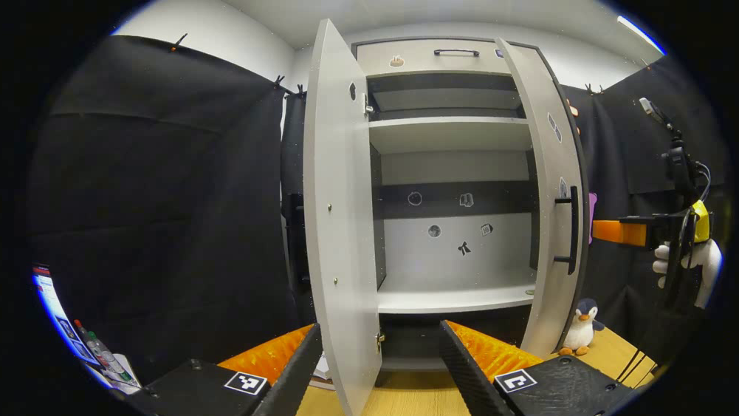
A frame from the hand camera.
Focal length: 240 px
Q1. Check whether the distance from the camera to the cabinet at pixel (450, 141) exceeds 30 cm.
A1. yes

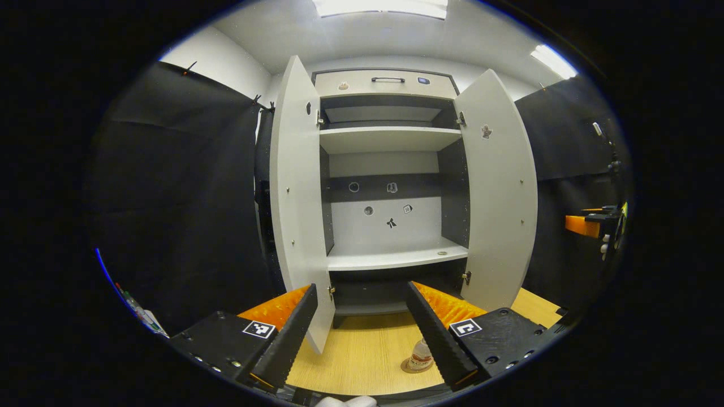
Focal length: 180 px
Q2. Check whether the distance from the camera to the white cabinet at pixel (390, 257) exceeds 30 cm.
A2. yes

